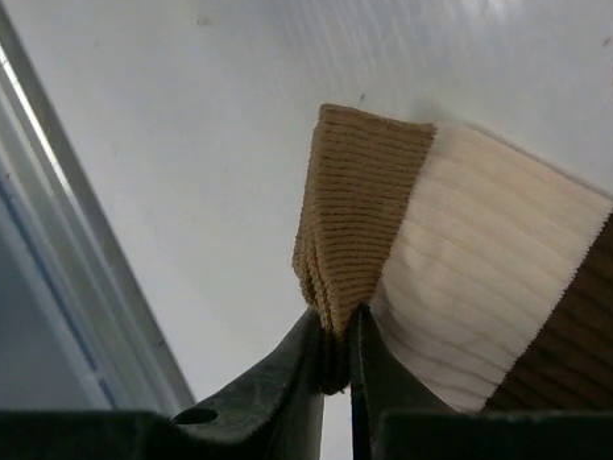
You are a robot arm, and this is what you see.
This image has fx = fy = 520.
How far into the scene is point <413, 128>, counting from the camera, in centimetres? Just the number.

12.9

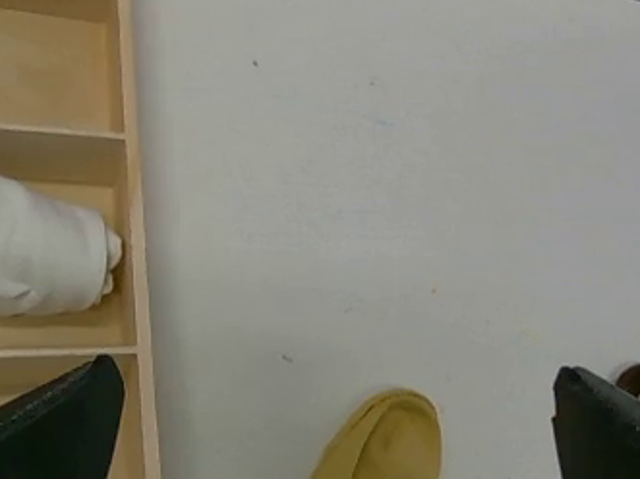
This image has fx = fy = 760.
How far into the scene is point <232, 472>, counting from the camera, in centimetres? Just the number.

37.0

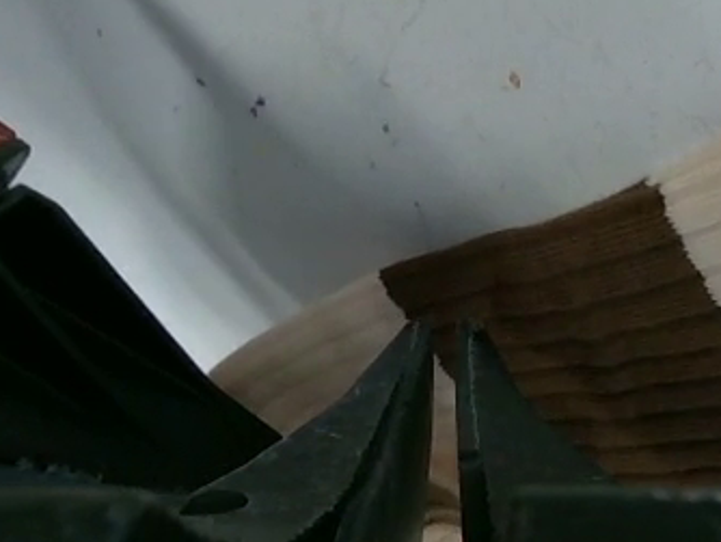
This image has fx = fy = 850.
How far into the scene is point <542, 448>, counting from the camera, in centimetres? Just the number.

8.9

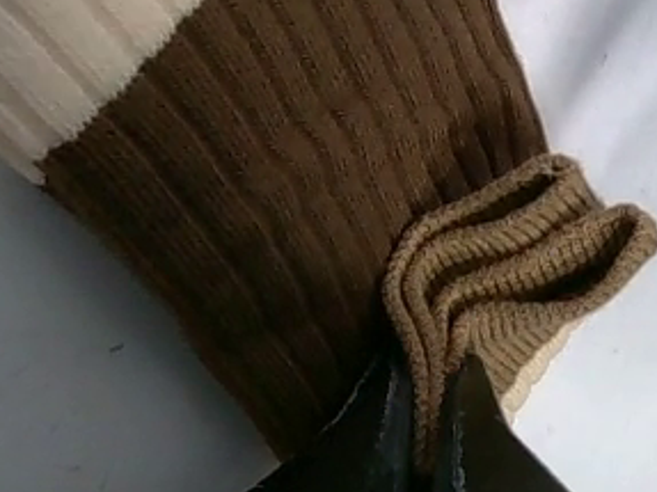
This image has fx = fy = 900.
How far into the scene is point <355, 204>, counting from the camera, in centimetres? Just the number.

12.9

